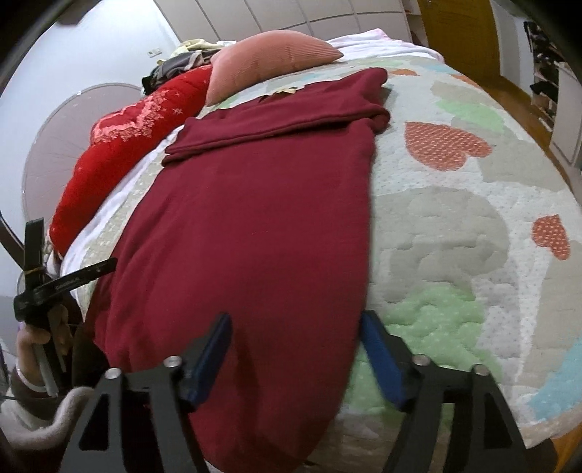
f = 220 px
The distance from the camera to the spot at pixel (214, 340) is 89 mm.
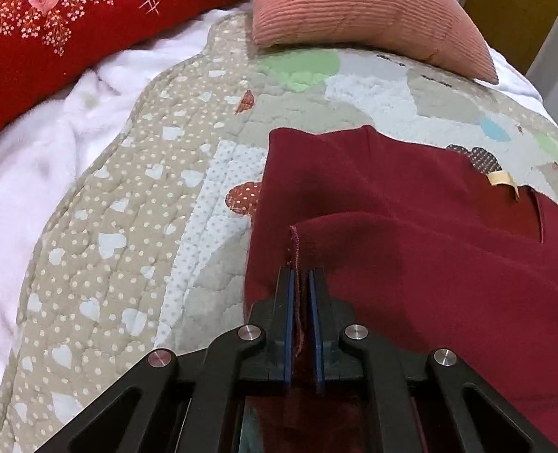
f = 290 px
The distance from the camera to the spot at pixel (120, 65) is 243 mm.
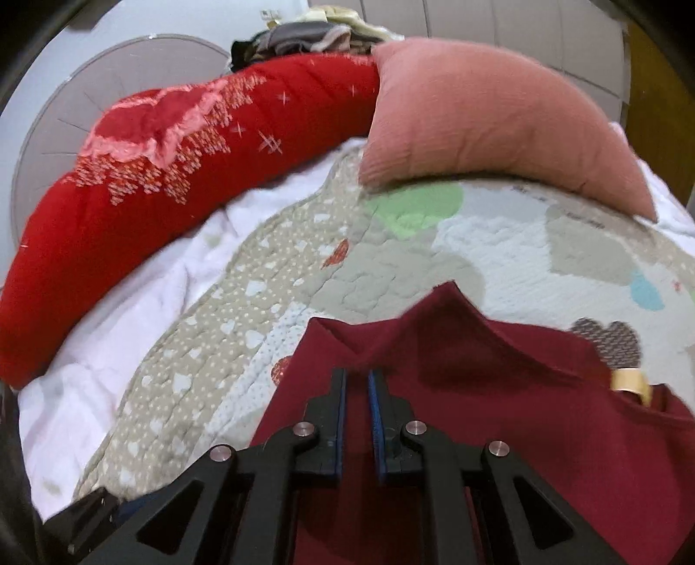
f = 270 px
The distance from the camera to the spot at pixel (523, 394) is 114 mm.
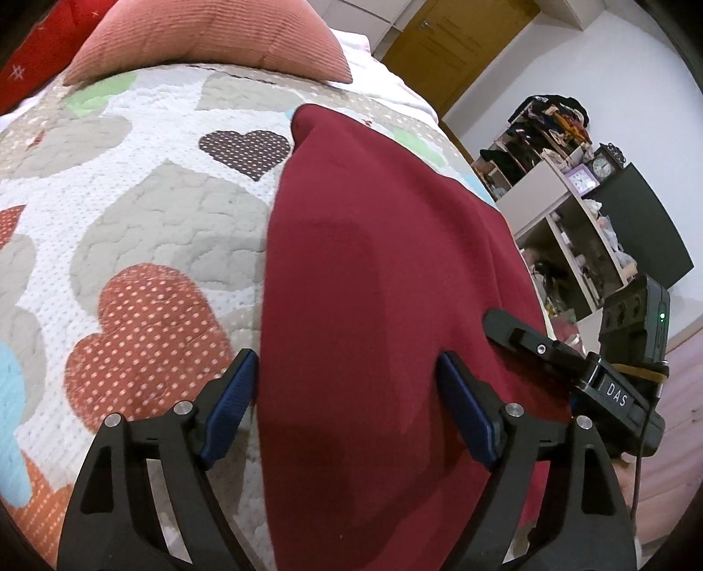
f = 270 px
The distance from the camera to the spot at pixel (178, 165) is 150 mm.
